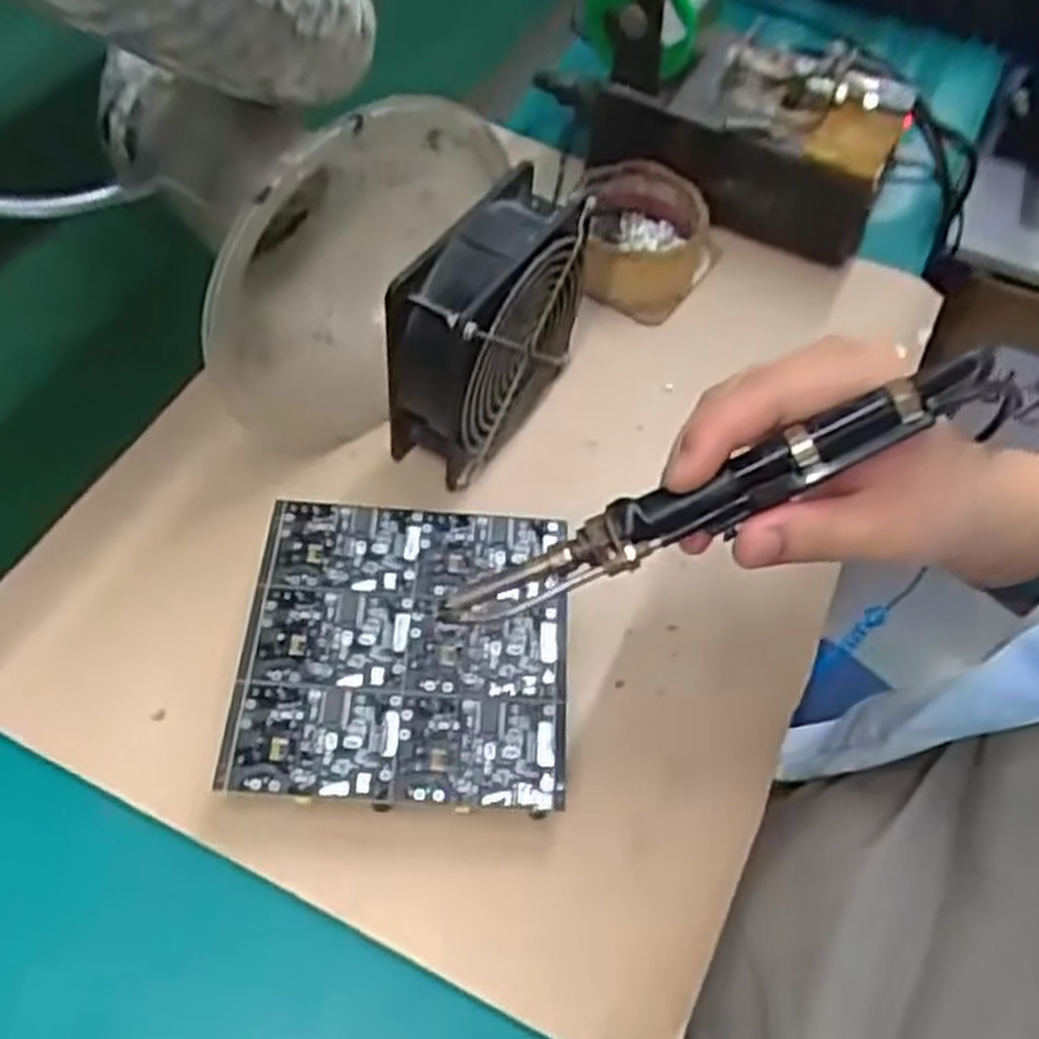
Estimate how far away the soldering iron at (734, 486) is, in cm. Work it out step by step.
Opposite edges: (438, 612), (1020, 388)
True size parallel to the image plane ≈ 22.3 cm
Size in pixels = √((1020 − 438)² + (612 − 388)²) = 624 px
Focal length ≈ 1010 px
Distance = focal length × true size ÷ size in pixels = 1010 × 22.3 ÷ 624 = 36.1 cm
